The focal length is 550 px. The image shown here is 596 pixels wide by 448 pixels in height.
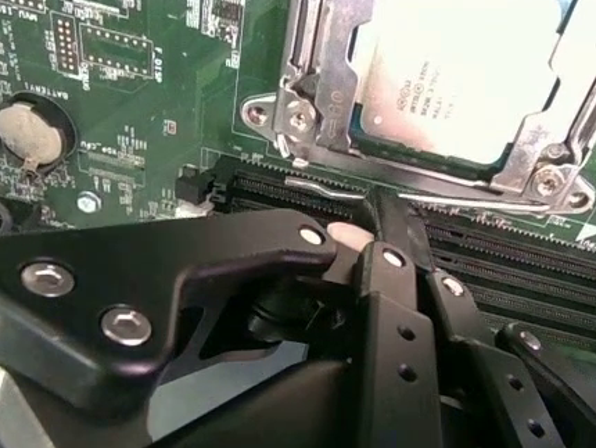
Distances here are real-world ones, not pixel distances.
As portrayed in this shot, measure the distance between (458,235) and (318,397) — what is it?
100mm

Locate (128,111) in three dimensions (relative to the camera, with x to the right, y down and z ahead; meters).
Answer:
(-0.050, -0.033, 0.168)

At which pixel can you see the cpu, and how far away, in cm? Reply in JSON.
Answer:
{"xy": [463, 58], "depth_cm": 13.0}

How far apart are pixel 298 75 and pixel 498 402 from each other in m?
0.096

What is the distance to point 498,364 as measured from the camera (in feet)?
0.308

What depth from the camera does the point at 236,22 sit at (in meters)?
0.146

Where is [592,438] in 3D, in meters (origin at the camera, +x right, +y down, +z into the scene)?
(0.053, 0.039, 0.093)

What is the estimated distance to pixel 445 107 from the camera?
0.452ft

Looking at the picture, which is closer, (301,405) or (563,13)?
(301,405)

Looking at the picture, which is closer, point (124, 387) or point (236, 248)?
point (124, 387)

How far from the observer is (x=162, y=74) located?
0.521ft

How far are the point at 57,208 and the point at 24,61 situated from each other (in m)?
0.052

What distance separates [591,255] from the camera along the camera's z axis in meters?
0.161

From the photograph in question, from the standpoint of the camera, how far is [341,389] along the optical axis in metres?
0.083

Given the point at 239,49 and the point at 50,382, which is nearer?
the point at 50,382

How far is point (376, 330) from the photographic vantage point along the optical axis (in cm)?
8.8

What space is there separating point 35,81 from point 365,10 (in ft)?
0.330

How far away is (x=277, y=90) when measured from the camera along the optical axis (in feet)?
0.490
